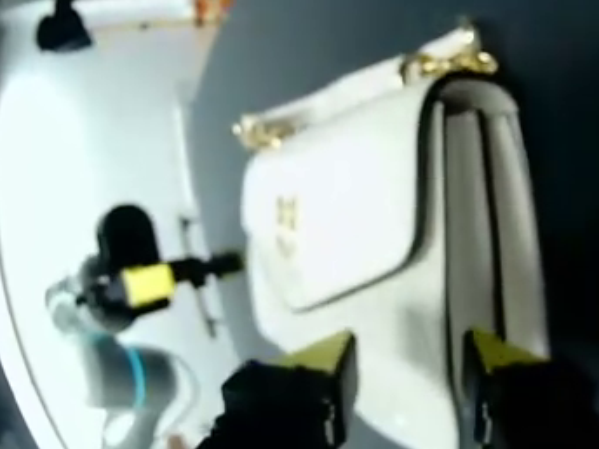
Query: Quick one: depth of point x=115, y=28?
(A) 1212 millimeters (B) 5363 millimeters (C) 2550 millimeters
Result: (C) 2550 millimeters
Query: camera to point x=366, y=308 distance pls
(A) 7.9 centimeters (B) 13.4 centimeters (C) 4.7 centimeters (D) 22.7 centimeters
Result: (B) 13.4 centimeters
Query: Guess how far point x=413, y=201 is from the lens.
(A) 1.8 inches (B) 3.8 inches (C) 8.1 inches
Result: (B) 3.8 inches
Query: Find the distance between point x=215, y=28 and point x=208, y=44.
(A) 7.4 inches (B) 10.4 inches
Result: (A) 7.4 inches
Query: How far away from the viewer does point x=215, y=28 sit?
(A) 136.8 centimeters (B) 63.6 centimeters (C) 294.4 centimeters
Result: (C) 294.4 centimeters
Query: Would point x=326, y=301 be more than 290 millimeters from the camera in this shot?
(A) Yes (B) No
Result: (B) No
